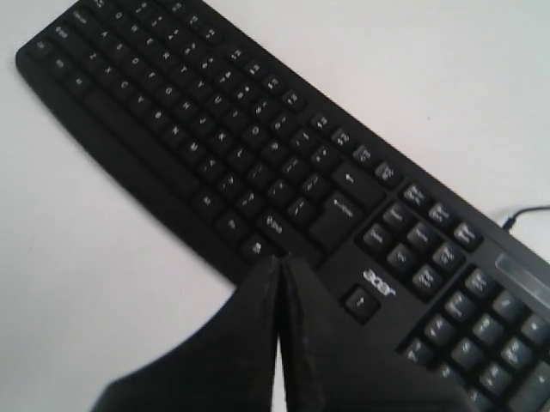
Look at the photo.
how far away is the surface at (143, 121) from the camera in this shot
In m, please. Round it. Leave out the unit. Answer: 0.31
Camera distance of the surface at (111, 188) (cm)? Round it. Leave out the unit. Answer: 31
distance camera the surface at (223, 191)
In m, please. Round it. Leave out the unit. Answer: 0.29
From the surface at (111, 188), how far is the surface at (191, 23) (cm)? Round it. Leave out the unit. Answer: 14
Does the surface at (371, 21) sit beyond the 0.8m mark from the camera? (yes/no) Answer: No
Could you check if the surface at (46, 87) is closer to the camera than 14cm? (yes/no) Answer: No
